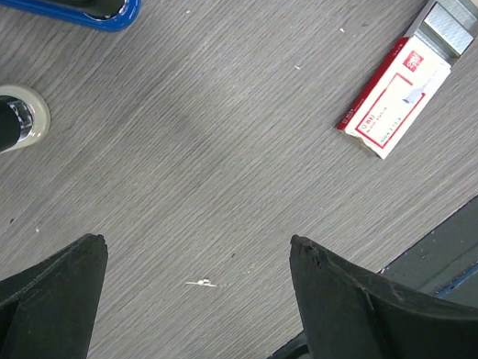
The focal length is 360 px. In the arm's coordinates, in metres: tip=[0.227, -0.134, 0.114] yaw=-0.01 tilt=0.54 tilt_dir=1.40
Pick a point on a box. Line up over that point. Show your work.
Box: pixel (459, 9)
Spot straight below the gripper: (183, 174)
Offset right in the picture ~ 0.174 m
Offset up in the picture ~ 0.105 m
Picture right, in the arm's axes = (cos(yaw), sin(yaw)) = (cos(-0.01), sin(-0.01)) = (1.000, -0.010)
Picture up, in the arm's axes = (-sin(yaw), cos(yaw)) = (0.010, 1.000)
Move = offset right * picture right + offset up * picture up = 0.174 * (1.000, -0.010) + 0.105 * (0.010, 1.000) = (0.175, 0.103) m
Goal = tip + move = (0.227, -0.134) + (0.175, 0.103) = (0.402, -0.031) m
Distance to move = sqrt(0.175**2 + 0.103**2) = 0.203 m
Lined up to begin with (within 0.02 m)? 0.203 >= 0.02, so no
